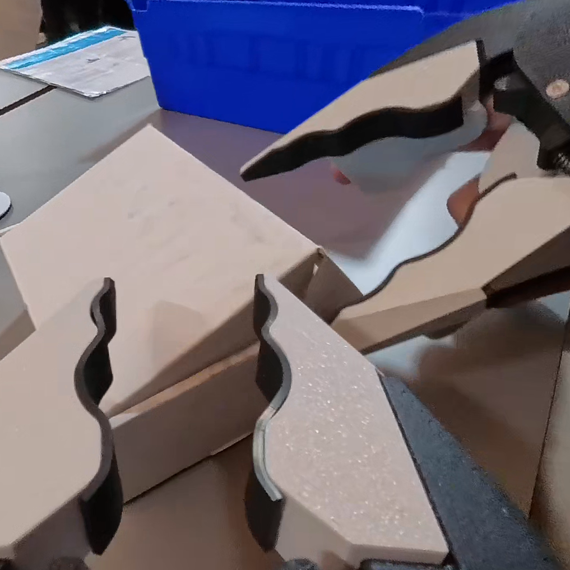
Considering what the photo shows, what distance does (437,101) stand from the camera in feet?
0.633

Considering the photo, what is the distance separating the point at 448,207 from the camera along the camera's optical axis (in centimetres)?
24.0

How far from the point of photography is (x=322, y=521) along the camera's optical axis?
2.58 inches

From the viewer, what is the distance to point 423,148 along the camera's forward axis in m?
0.223

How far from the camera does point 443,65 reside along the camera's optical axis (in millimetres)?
199

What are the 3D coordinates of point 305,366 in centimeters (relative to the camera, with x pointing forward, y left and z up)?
(9.9, -0.3, -1.8)

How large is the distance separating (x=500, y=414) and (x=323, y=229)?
0.517 ft

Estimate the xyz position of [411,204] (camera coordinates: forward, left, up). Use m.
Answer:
(0.344, -0.081, 0.052)

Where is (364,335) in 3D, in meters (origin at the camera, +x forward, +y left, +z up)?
(0.166, -0.025, -0.019)

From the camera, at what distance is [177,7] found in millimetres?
404

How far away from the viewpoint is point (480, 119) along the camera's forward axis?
209mm

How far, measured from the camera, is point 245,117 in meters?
0.448

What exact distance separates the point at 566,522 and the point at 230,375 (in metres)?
0.212

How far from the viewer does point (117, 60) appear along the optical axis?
641mm

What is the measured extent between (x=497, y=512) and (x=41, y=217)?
229 mm
